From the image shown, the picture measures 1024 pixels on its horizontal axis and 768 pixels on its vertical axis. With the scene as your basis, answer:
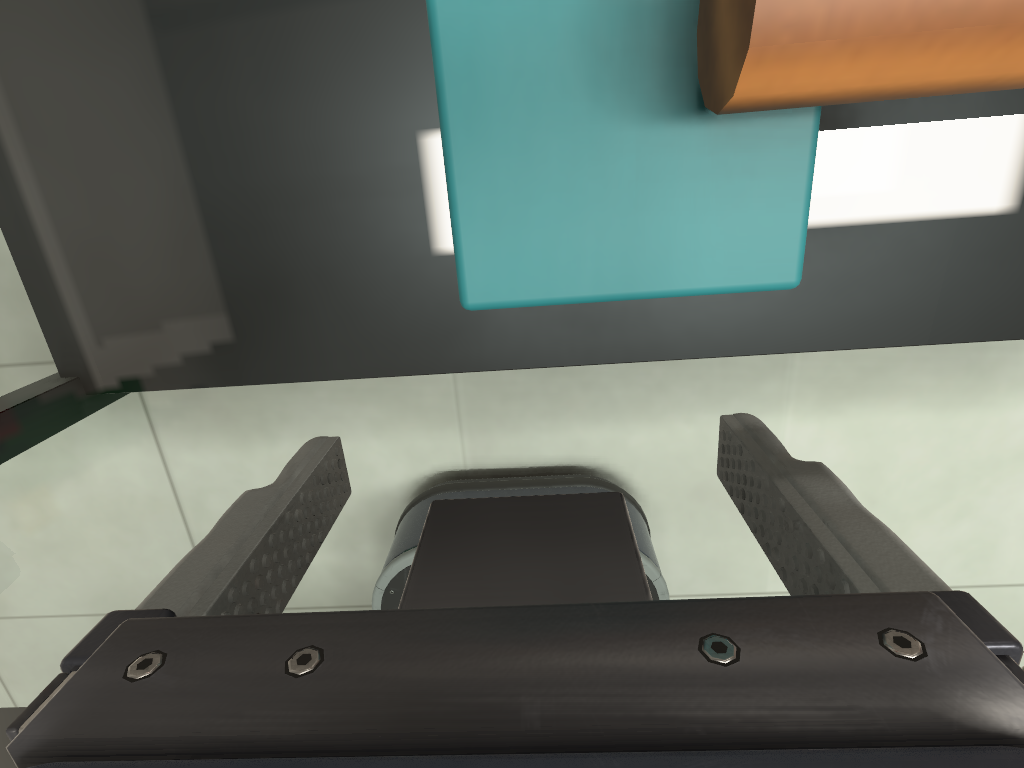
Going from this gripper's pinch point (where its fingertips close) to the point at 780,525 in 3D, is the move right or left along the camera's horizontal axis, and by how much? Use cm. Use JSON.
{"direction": "right", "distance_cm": 5.3}

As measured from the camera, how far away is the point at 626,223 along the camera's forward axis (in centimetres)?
9.1

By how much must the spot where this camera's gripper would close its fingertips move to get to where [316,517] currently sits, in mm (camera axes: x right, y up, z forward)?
(-56, -14, -20)

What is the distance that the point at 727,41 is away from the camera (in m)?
0.068

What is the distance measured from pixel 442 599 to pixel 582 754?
7.9 cm

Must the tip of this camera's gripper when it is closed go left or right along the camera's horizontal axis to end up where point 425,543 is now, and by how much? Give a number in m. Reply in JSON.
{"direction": "left", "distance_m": 0.029}

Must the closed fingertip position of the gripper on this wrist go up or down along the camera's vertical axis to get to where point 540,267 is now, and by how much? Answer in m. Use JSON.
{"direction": "up", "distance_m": 0.041}

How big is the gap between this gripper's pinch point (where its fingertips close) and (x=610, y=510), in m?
0.029

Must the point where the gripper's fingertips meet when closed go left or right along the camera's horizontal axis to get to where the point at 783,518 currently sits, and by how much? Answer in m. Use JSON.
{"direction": "right", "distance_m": 0.053}

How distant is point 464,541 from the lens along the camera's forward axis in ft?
0.489

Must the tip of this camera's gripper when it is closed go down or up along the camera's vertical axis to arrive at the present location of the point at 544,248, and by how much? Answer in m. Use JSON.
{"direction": "up", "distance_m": 0.044}

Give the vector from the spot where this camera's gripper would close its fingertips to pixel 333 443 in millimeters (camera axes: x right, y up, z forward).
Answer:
(-56, 4, -5)

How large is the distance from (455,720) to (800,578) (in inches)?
3.24

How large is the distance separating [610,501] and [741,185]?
0.100 m

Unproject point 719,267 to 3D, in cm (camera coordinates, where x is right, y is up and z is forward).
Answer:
(3.5, 2.0, 9.3)

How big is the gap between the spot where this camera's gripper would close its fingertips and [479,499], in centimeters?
2.1

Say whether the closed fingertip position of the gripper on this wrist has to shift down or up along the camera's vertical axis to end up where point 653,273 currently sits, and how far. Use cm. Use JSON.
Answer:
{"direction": "up", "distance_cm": 4.0}

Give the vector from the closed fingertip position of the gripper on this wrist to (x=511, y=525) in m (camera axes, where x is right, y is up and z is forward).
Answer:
(-0.005, -0.019, -0.008)

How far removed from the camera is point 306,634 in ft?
0.235

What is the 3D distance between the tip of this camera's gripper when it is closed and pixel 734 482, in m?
0.057
